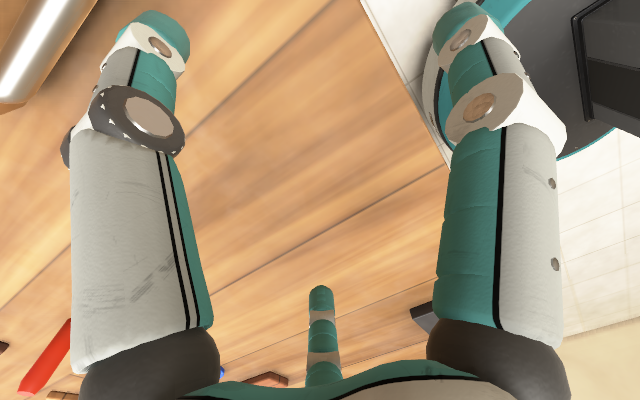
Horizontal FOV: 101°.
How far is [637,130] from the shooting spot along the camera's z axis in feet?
2.073

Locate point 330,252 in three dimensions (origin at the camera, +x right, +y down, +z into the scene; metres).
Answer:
(0.011, 0.054, 0.275)

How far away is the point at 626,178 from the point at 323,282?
1679 mm

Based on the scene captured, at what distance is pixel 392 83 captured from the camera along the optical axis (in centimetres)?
17.5

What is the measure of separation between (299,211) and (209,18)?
0.495ft

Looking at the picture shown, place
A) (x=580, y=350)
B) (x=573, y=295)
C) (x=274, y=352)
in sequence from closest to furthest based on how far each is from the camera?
(x=274, y=352) → (x=573, y=295) → (x=580, y=350)

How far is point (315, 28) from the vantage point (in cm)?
15.5

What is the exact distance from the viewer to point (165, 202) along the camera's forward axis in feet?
0.163

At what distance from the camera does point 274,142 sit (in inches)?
7.80

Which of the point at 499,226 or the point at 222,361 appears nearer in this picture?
the point at 499,226

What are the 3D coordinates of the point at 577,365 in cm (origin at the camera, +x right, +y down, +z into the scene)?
(197.6, 127.0, 203.7)

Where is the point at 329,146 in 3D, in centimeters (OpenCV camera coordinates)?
(0.7, -4.1, 20.1)

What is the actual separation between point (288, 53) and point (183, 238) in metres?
0.149

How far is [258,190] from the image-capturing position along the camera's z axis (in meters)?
0.225

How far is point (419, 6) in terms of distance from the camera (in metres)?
0.802

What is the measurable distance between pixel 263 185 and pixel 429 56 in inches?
32.81

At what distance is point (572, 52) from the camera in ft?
2.151

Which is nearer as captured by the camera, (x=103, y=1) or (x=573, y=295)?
(x=103, y=1)

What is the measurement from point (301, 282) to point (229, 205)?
0.129 metres

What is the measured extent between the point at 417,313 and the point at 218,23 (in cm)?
35.4

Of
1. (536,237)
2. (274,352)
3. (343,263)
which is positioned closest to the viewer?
(536,237)

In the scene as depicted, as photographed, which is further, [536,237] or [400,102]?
[400,102]

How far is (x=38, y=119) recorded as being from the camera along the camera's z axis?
0.183 metres
